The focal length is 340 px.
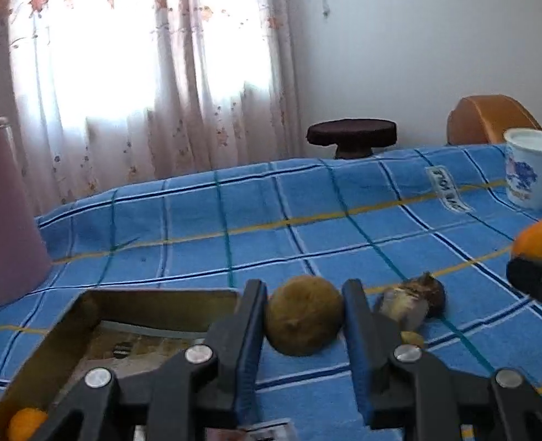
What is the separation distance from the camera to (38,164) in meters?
0.87

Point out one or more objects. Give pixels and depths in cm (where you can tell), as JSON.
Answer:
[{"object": "brown kiwi", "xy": [305, 316], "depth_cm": 10.3}, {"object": "worktop", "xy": [180, 224], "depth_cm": 43.4}, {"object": "mug", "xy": [534, 175], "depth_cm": 35.1}, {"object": "tin", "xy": [37, 357], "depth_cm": 18.5}, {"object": "small orange fruit", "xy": [26, 426]}]

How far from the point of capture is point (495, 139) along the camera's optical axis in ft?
3.56

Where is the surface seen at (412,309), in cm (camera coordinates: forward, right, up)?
(21.7, 9.9, -6.4)

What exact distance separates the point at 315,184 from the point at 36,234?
39.2cm

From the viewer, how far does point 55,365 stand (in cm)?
20.4

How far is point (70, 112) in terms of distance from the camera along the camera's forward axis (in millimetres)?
972

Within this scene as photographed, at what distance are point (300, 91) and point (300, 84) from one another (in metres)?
0.05

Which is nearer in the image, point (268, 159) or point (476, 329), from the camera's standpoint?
point (476, 329)

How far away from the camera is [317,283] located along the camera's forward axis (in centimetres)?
11.1

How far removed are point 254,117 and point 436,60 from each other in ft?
4.57

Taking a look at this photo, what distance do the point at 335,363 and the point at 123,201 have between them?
366 mm

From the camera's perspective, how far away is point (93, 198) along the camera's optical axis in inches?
18.26

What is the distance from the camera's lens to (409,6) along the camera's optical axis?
6.410 ft

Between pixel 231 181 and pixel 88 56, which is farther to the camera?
pixel 88 56

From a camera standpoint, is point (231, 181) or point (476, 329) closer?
point (476, 329)

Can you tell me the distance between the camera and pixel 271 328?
0.345 feet

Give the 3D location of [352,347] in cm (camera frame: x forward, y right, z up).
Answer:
(9.1, 2.3, -3.7)
